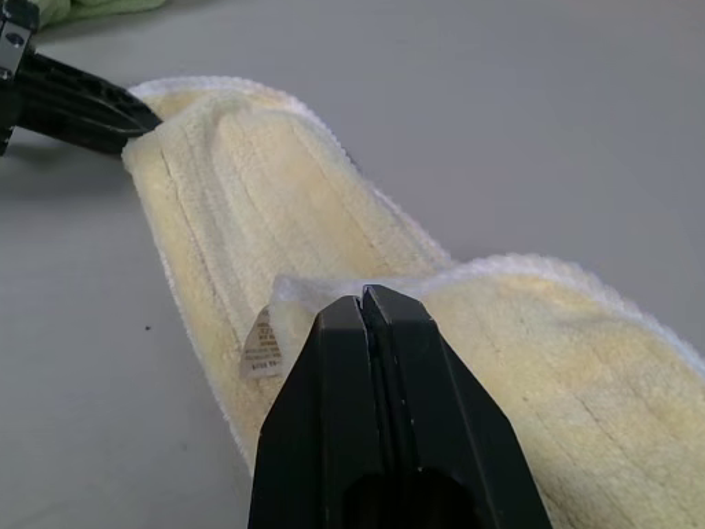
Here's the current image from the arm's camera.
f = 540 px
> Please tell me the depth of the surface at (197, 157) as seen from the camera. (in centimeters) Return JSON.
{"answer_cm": 25.7}
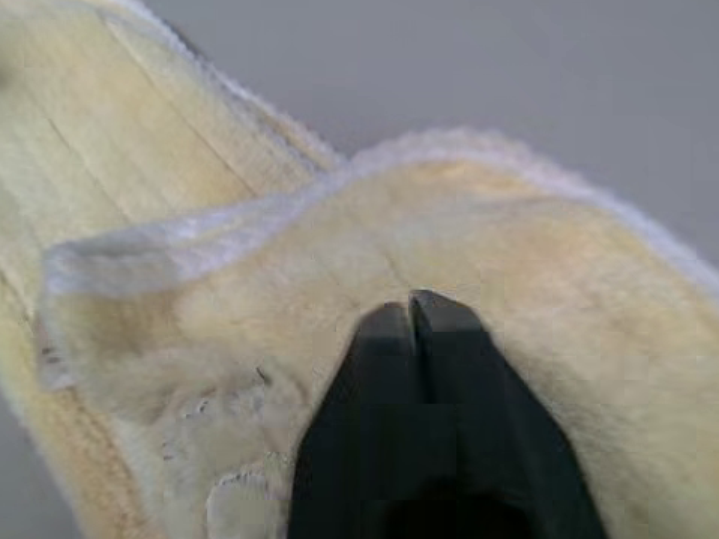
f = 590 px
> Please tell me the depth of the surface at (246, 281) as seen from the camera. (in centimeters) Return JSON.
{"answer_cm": 12.0}
